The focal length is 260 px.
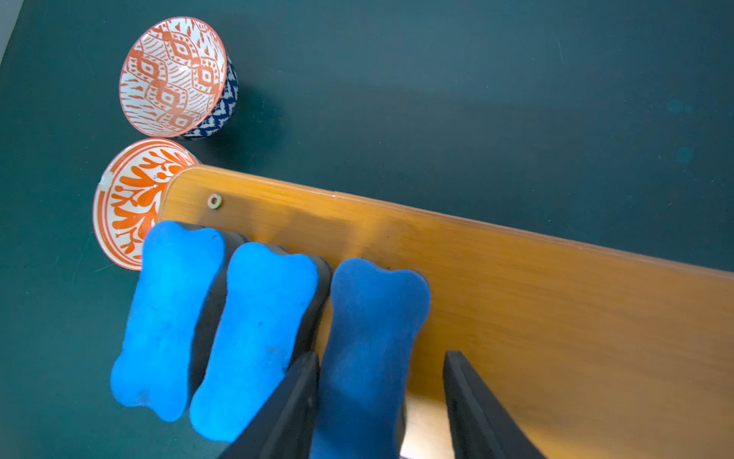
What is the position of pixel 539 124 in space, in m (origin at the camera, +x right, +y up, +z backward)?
(0.170, 0.094, -0.258)

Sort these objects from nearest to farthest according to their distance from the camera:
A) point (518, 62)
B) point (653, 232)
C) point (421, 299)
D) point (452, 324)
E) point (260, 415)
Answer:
point (260, 415), point (421, 299), point (452, 324), point (653, 232), point (518, 62)

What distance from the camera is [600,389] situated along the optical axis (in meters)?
0.100

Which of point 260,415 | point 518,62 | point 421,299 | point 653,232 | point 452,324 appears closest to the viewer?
point 260,415

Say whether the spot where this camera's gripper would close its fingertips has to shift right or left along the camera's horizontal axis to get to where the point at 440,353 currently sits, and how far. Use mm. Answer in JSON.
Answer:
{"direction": "right", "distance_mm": 25}

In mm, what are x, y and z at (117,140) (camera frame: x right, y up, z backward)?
(-322, 101, -327)

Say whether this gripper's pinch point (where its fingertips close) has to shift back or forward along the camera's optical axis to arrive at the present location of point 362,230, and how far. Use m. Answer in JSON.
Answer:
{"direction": "forward", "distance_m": 0.025}

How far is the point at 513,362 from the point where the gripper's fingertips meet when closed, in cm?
5.5

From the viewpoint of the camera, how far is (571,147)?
9.87 inches

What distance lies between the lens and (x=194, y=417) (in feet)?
0.306

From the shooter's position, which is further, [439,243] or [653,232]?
[653,232]

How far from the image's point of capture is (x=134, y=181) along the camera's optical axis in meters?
0.254

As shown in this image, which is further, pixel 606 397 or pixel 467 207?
pixel 467 207

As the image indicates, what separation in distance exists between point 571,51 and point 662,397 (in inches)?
11.70

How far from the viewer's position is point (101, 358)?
0.954 ft

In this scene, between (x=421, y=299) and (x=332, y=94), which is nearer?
(x=421, y=299)

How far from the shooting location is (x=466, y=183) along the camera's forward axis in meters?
0.260

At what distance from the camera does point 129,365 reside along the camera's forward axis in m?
0.101

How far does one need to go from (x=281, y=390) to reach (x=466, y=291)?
0.079 meters

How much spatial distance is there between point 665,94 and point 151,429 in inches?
23.86

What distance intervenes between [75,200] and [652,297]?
0.535 metres

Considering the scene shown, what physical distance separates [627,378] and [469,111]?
0.238 meters

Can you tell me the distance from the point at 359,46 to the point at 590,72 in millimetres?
241

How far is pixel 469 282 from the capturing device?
0.366 feet

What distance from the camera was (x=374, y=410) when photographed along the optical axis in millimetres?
77

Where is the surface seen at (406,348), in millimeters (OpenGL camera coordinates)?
(12, -37, -83)

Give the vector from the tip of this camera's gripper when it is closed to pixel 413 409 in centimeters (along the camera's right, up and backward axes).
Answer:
(1.3, -2.0, -1.2)
